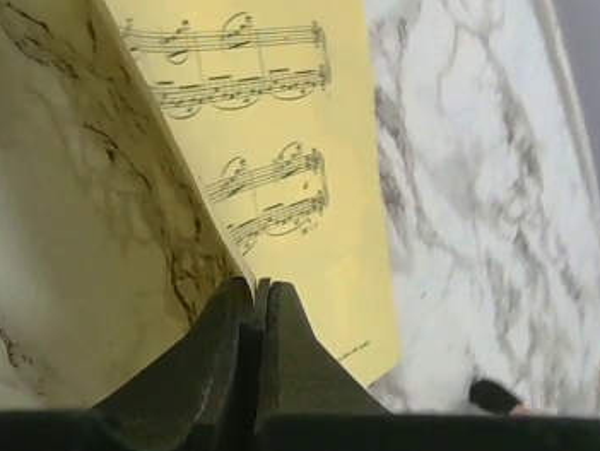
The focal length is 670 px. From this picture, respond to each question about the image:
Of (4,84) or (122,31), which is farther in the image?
(122,31)

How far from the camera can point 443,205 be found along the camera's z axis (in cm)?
35.8

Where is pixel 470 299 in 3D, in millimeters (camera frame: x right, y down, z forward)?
(98, 42, 385)

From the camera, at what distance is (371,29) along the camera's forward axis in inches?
11.84

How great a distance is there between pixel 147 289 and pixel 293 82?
0.098 metres

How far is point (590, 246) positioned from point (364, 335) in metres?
0.338

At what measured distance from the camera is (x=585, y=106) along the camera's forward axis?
0.541m

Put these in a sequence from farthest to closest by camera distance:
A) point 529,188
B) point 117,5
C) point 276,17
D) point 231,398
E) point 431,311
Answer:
1. point 529,188
2. point 431,311
3. point 276,17
4. point 117,5
5. point 231,398

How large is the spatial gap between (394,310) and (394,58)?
0.390 ft

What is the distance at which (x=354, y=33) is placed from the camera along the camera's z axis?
28.8cm

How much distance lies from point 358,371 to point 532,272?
0.212 m

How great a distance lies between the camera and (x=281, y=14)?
249mm

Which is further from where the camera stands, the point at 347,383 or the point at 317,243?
the point at 317,243

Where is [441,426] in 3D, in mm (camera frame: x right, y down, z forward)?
(7, 10, 34)

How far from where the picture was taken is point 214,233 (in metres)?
0.230

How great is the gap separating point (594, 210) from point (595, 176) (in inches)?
1.52

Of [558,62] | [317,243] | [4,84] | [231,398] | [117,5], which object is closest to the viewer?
[231,398]

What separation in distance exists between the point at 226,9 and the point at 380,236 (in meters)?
0.128

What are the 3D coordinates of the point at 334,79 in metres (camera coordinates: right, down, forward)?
(0.014, -0.060, 0.277)

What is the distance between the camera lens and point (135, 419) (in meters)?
0.072

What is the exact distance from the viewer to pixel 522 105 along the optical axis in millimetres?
437

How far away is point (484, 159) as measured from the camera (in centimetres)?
39.5

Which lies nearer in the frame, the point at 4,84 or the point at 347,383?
the point at 347,383
